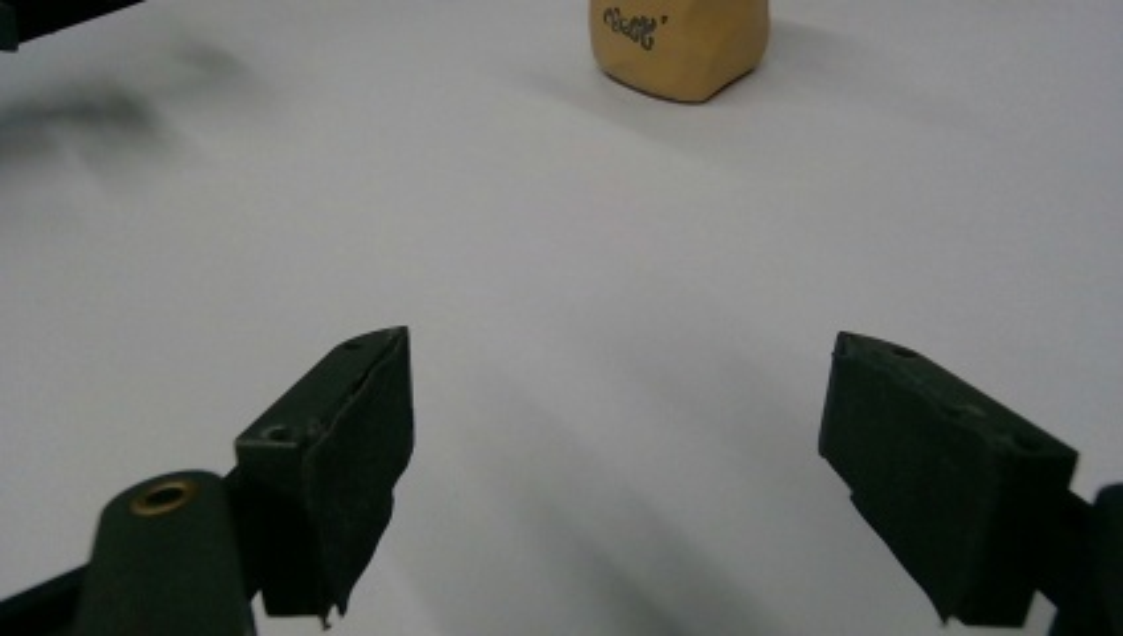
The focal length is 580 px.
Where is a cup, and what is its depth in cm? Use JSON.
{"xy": [679, 46], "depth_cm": 24.7}
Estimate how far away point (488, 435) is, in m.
0.166
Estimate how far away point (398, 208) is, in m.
0.247
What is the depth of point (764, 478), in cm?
14.7
